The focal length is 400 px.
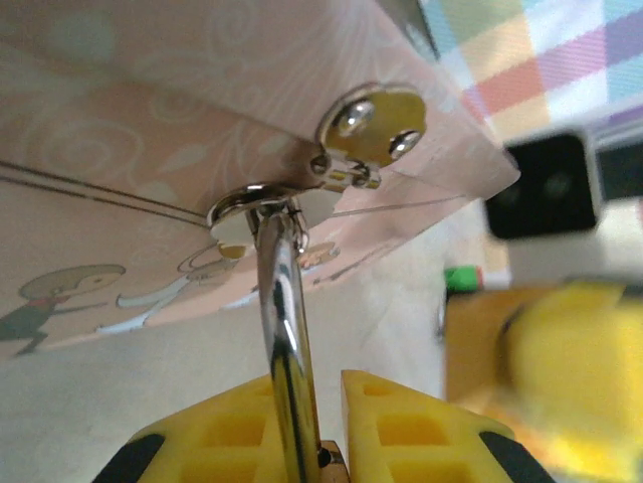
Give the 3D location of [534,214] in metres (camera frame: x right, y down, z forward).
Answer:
(0.089, -0.011, 0.160)

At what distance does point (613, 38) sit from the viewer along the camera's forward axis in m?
0.561

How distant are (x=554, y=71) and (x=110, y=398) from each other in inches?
28.62

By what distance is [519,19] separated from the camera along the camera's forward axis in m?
0.531

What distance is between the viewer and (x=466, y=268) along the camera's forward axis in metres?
0.501

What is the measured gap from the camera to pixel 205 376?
6.68 inches

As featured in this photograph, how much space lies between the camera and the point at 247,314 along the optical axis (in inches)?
7.85

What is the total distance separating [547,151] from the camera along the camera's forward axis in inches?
6.09

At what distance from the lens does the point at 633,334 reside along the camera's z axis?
8.5cm

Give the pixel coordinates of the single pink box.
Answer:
(141, 131)

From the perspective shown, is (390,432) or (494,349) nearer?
(390,432)

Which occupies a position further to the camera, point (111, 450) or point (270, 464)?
point (111, 450)

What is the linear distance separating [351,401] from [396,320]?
28.2 centimetres

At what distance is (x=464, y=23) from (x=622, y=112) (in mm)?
388

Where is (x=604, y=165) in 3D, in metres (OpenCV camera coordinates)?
(0.108, -0.029, 0.146)

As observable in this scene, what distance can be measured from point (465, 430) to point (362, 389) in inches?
0.84

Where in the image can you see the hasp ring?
[241, 206]

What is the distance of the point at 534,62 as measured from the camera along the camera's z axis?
597mm

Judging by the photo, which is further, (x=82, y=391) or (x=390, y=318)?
(x=390, y=318)
